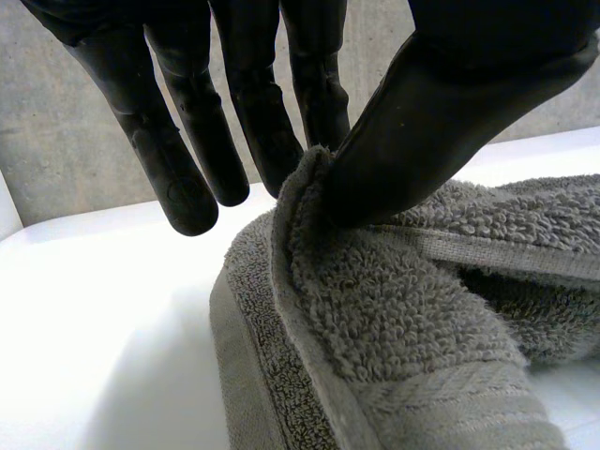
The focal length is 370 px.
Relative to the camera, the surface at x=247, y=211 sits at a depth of 18.8 inches.
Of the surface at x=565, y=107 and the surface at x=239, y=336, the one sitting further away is the surface at x=565, y=107.
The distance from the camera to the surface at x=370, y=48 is 23.6 inches.
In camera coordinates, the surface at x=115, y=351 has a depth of 9.4 inches.
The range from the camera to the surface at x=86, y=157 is 22.0 inches.
